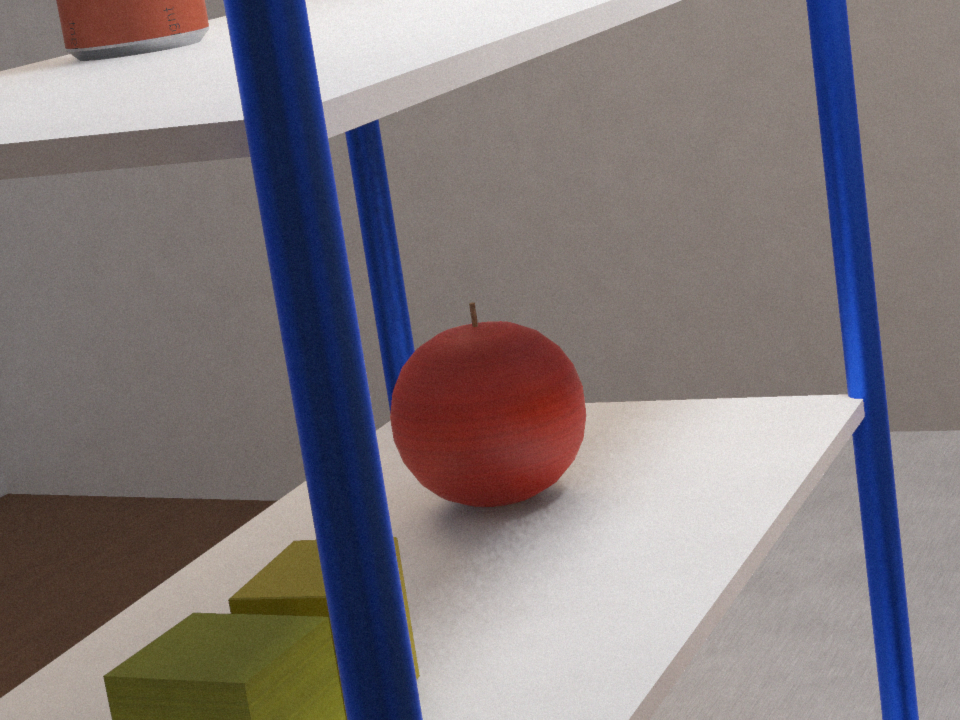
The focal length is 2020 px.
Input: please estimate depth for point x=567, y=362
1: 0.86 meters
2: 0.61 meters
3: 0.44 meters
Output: 1
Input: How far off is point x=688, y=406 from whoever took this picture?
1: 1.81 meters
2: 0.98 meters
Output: 2
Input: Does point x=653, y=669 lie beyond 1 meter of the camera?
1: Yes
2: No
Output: 2
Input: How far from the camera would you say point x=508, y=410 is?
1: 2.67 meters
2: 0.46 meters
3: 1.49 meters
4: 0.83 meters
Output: 4
